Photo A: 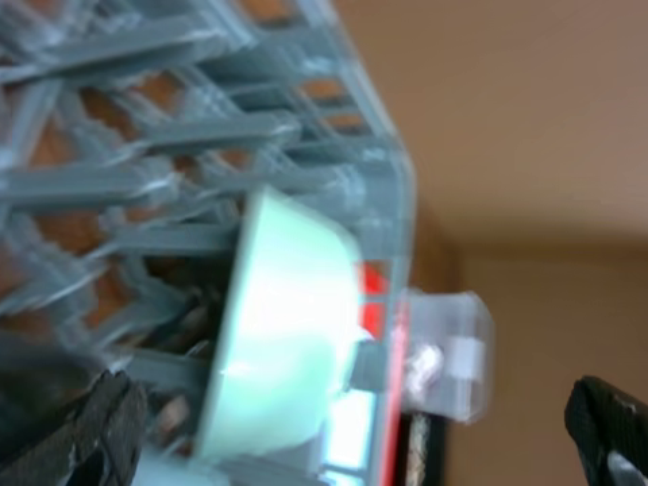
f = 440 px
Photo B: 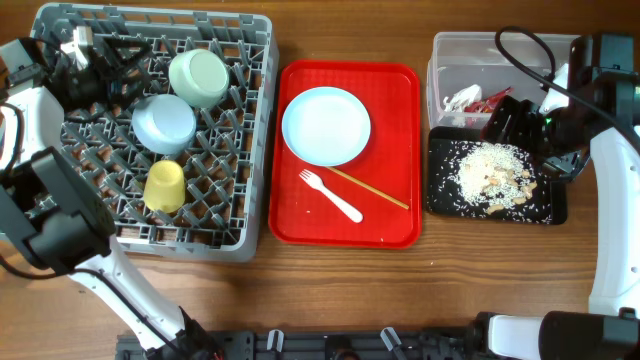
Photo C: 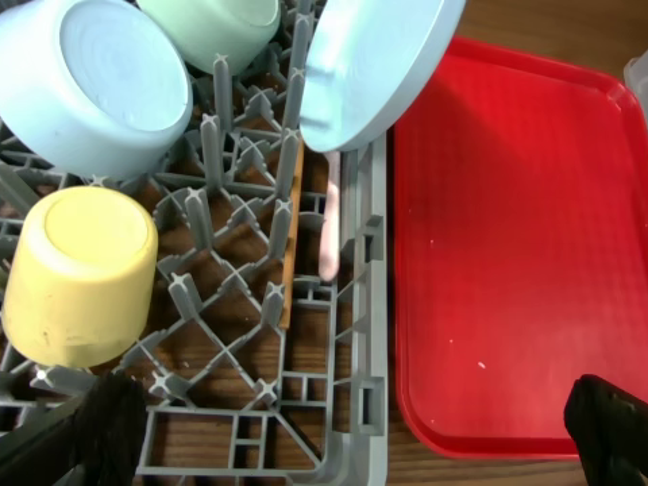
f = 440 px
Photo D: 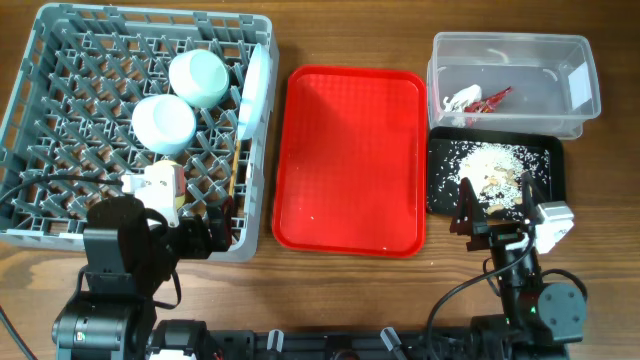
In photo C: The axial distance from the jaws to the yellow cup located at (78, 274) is 0.099 m.
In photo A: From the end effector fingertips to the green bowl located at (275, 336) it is 0.063 m.
